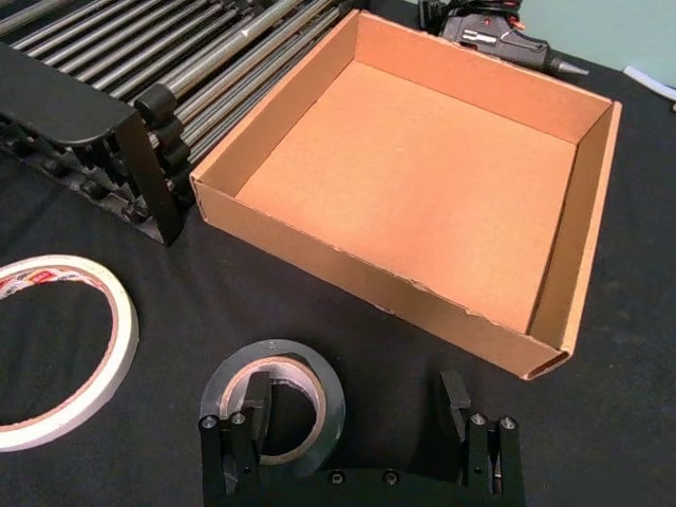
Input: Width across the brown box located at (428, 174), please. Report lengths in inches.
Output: 7.9in.
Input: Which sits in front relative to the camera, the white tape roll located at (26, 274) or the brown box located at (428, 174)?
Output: The white tape roll.
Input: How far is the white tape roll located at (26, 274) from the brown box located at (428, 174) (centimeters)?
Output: 24.0cm.
